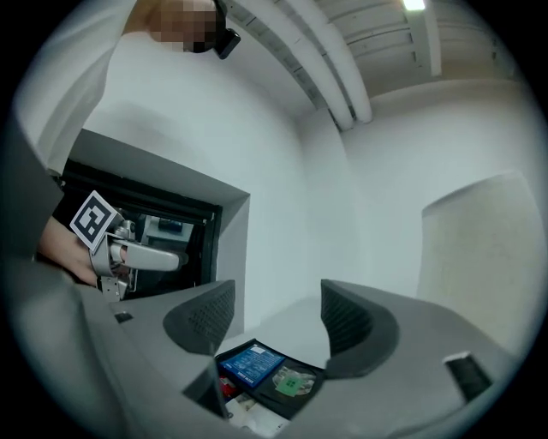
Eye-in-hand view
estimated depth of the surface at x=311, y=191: 1064 mm.
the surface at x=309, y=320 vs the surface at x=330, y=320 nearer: The surface at x=330, y=320.
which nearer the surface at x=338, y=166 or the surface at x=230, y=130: The surface at x=230, y=130.
